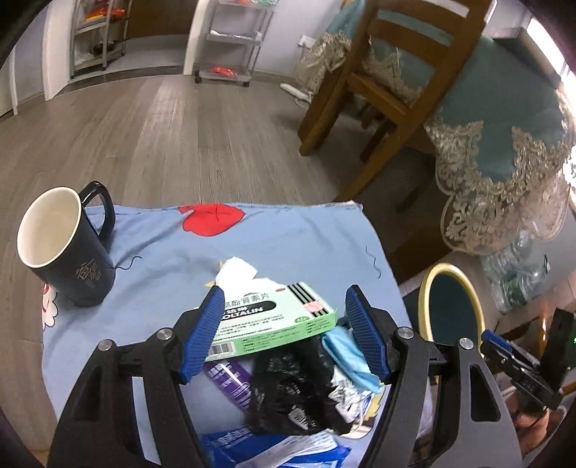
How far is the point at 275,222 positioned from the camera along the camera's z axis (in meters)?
0.322

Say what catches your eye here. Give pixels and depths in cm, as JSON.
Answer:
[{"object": "flat green-and-white cardboard medicine box", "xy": [274, 320], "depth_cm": 18.2}, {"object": "crumpled black plastic bag", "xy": [288, 389], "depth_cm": 15.4}, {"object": "light blue cartoon-print cloth", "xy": [288, 245], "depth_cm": 30.8}, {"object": "purple packet", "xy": [227, 378], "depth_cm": 17.2}, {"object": "crumpled white tissue", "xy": [236, 272], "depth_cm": 24.1}, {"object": "light blue face mask", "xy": [347, 355], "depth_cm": 17.8}]

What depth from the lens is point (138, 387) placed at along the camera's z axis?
146mm

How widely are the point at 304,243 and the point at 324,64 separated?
0.735 meters

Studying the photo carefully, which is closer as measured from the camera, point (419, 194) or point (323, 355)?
point (323, 355)

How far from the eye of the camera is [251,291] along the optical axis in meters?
0.237

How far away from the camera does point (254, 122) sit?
35.83 inches

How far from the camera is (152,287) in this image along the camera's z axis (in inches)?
8.30

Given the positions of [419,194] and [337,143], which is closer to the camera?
[419,194]

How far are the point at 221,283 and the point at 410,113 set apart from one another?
562mm

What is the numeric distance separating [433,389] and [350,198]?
575mm

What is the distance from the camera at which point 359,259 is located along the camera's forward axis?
332mm

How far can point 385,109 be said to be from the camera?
0.494 meters

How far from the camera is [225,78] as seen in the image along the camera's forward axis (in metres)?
1.061

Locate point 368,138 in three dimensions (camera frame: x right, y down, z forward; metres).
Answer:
(0.530, -0.621, 1.248)

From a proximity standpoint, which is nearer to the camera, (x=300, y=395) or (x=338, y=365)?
(x=300, y=395)

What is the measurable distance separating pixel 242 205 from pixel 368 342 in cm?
27.2

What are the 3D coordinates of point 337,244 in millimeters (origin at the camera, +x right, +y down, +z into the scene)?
(80, 12, 335)
